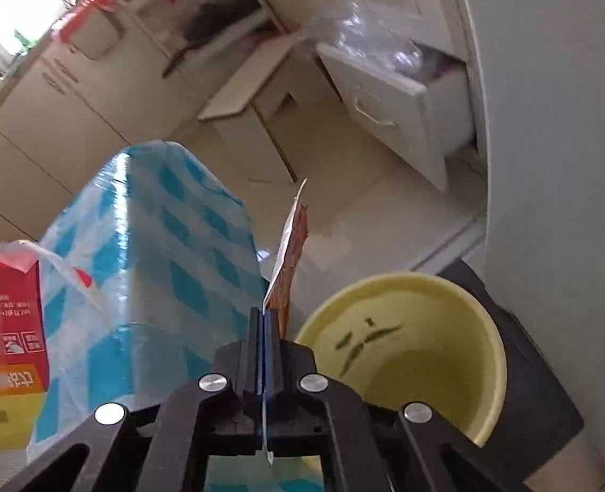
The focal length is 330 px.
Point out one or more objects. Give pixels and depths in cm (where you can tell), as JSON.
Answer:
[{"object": "pale yellow round bin", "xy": [403, 351], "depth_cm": 47.4}, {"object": "thin red-and-white wrapper", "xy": [291, 250]}]

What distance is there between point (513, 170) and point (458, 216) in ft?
1.31

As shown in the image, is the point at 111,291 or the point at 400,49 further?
the point at 400,49

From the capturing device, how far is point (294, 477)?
0.926 ft

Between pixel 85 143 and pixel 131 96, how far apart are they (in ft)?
0.95

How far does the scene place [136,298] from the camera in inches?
8.91

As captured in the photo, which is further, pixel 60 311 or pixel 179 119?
pixel 179 119

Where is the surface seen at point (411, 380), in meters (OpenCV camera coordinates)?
(0.169, 0.201, 0.449)

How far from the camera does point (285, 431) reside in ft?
0.23

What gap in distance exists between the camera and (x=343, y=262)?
0.67 meters

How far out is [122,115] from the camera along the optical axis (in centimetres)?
109.6

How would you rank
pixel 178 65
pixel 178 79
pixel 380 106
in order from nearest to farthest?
pixel 380 106
pixel 178 65
pixel 178 79

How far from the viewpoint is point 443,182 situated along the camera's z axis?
53.1 cm

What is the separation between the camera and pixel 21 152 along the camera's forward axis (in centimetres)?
96.2

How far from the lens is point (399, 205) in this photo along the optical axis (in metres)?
0.68

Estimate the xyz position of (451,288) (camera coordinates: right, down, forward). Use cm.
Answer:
(14.3, 4.0, 29.0)

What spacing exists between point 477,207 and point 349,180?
315 millimetres

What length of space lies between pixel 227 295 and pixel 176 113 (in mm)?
1070
